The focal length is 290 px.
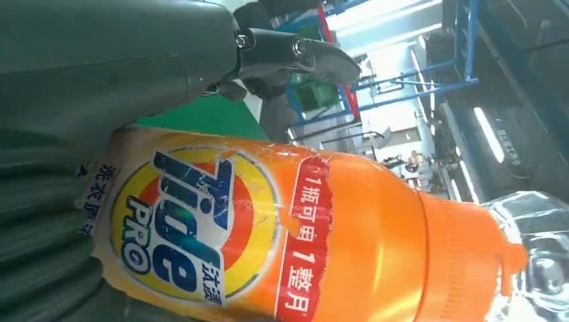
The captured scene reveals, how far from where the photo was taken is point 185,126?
611 mm

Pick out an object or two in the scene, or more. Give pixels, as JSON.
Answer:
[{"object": "held orange bottle", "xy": [302, 234]}]
